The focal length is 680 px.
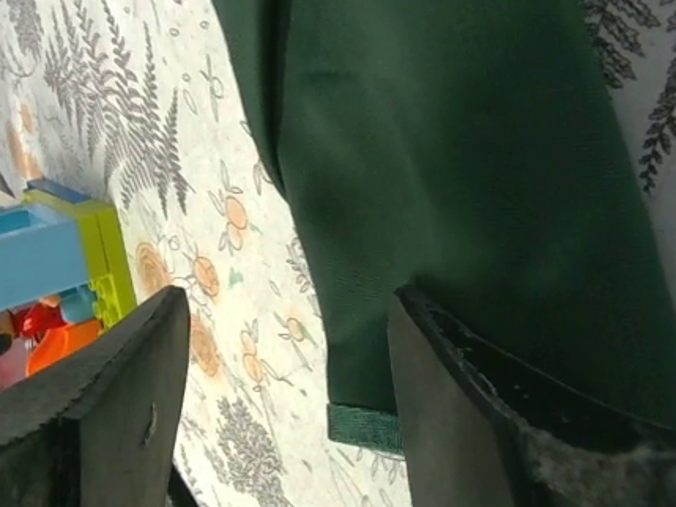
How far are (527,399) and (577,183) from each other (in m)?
0.04

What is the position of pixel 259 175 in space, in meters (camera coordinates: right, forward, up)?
(-0.024, 0.206, 0.024)

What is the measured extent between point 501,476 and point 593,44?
2.88 inches

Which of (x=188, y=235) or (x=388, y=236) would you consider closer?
(x=388, y=236)

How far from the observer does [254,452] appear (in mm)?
276

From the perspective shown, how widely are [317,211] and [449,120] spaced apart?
47 mm

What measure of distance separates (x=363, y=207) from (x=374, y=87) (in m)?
0.03

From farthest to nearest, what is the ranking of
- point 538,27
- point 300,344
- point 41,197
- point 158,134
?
point 41,197
point 158,134
point 300,344
point 538,27

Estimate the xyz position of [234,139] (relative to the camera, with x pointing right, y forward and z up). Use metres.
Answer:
(-0.033, 0.211, 0.036)

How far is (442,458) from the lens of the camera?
0.10 metres

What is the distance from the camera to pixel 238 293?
0.794 feet

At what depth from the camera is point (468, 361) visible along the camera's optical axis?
0.10m

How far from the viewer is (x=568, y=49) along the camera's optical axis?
10.8cm

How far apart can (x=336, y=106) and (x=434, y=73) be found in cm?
3.1

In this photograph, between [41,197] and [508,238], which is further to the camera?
[41,197]

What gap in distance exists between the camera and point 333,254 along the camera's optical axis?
0.16 metres

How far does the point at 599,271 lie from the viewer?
11.5 centimetres

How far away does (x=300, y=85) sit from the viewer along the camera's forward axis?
0.16m

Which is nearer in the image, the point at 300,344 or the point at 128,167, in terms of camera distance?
the point at 300,344

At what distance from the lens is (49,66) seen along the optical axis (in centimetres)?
33.6

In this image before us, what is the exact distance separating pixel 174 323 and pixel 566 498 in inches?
3.43

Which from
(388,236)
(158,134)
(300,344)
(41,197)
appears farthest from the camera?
(41,197)

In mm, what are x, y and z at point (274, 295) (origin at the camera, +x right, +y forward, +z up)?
(-21, 221, -13)
